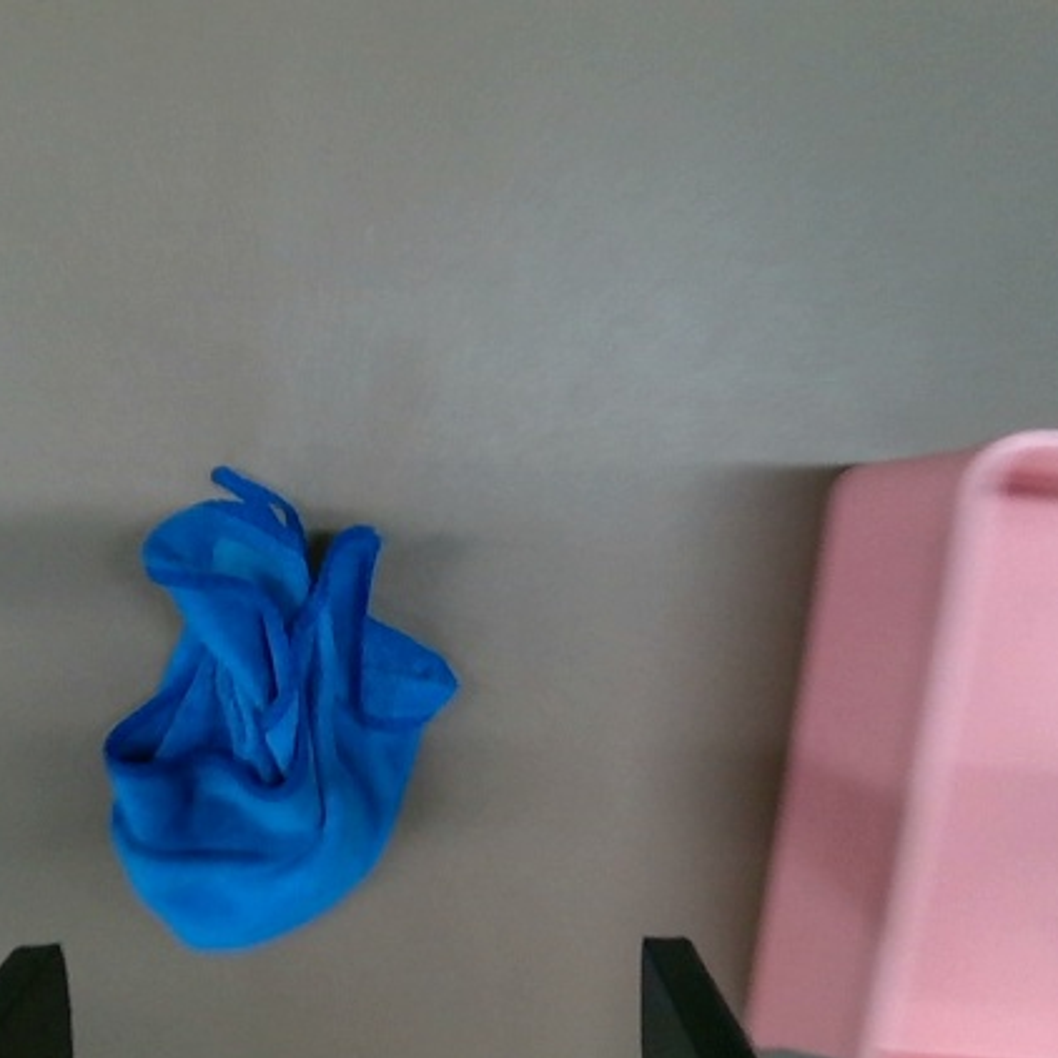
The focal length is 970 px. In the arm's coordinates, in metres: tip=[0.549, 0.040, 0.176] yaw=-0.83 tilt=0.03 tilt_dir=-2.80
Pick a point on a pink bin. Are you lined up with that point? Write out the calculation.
Pink bin: pixel (1019, 753)
Where the gripper would land: (388, 713)
Error right in the picture ≈ 0.226 m
Error up in the picture ≈ -0.022 m
Picture right, in the arm's axes = (cos(yaw), sin(yaw)) = (cos(-0.83), sin(-0.83)) = (0.675, -0.738)
Picture up, in the arm's axes = (-sin(yaw), cos(yaw)) = (0.738, 0.675)
Move = error right × picture right + error up × picture up = 0.226 × (0.675, -0.738) + (-0.022) × (0.738, 0.675) = (0.136, -0.182) m
New position = tip + move = (0.549, 0.040) + (0.136, -0.182) = (0.685, -0.142) m
Distance to move = √(0.136² + (-0.182)²) = 0.227 m
Lined up (within 0.02 m)? 0.227 ≥ 0.02, so no
